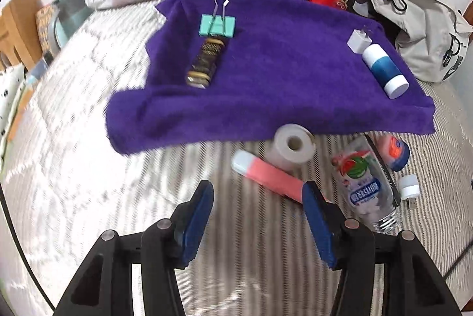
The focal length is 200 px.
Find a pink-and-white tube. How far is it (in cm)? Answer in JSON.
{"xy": [266, 176], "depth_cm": 14.2}
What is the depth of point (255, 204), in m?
0.14
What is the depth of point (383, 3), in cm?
24.0
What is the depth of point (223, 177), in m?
0.15
